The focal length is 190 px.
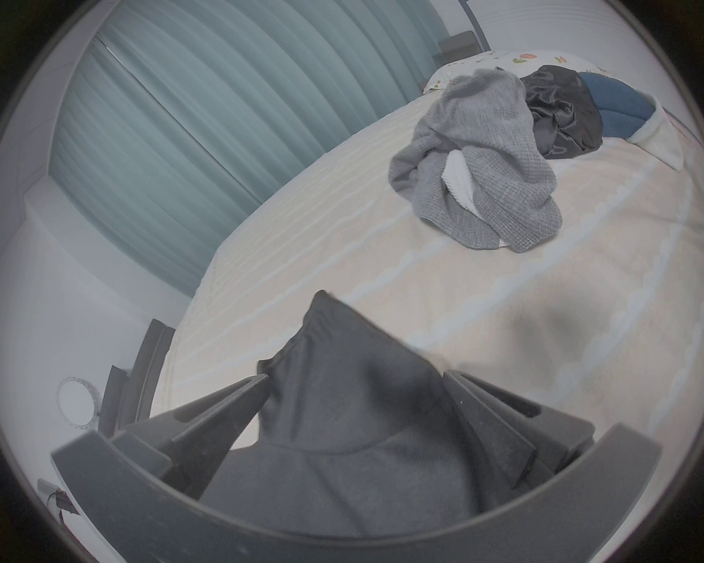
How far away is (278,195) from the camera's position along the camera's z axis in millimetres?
849

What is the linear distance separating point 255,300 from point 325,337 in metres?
0.212

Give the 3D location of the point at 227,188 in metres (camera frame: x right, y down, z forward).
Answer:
(-0.890, -0.671, 1.131)

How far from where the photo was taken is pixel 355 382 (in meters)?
0.139

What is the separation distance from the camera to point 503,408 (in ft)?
0.162

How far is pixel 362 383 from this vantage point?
0.135 metres

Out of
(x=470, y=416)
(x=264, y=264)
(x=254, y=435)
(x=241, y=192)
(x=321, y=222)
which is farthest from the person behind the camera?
(x=241, y=192)

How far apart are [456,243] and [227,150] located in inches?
57.38

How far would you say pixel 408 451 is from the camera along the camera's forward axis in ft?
0.305

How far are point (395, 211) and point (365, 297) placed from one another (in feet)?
0.419

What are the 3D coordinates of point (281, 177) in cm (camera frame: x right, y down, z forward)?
(-48.1, -71.5, 115.4)

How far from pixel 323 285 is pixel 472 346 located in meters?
0.177

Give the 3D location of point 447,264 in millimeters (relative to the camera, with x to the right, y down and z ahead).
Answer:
(84, -16, 157)

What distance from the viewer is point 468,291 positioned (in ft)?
0.439

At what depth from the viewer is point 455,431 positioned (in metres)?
0.086

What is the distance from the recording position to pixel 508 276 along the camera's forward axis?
0.396 ft

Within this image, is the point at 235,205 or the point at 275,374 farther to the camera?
the point at 235,205

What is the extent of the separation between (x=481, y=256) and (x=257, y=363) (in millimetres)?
265

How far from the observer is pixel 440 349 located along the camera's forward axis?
124mm

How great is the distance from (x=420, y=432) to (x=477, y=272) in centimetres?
12.4

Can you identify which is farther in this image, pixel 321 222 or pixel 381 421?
pixel 321 222

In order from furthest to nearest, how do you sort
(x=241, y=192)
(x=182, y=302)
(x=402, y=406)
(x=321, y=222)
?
1. (x=182, y=302)
2. (x=241, y=192)
3. (x=321, y=222)
4. (x=402, y=406)

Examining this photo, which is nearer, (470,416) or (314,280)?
(470,416)
